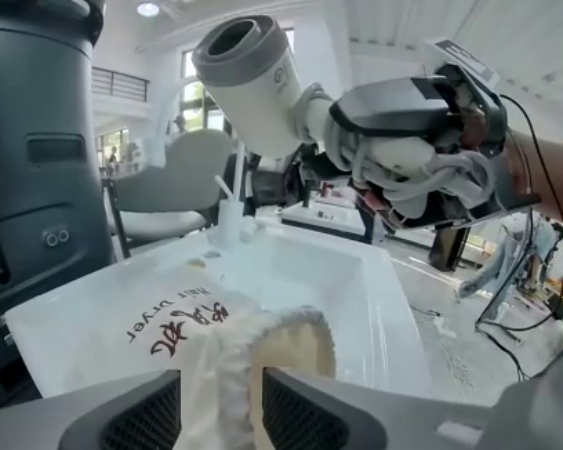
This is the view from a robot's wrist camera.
Euclidean distance the dryer near (261,82) to the spot at pixel (97,355) = 25.7 centimetres
closest between the spot at pixel (280,412) and the dryer near (261,82) = The spot at pixel (280,412)
farther of the spot at pixel (97,355) and the spot at pixel (352,344) = The spot at pixel (352,344)
the spot at pixel (122,192) observed depth = 54.3 centimetres
